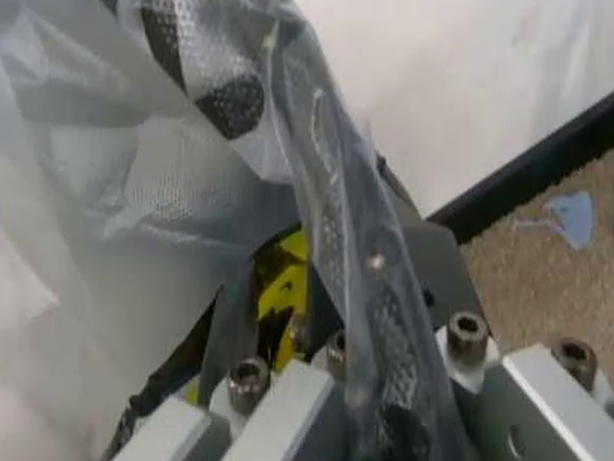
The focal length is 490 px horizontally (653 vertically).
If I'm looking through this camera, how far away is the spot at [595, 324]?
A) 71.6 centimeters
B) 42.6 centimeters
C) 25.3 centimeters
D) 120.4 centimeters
B) 42.6 centimeters
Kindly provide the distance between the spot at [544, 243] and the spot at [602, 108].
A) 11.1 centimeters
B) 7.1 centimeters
A) 11.1 centimeters
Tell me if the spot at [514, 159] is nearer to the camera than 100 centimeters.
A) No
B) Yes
B) Yes
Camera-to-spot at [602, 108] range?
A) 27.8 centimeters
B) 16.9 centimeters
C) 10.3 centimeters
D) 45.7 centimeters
D) 45.7 centimeters
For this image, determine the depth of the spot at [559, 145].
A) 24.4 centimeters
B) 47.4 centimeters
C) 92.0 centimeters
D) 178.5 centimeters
B) 47.4 centimeters
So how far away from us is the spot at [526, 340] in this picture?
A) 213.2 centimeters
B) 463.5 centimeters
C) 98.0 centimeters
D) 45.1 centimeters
D) 45.1 centimeters
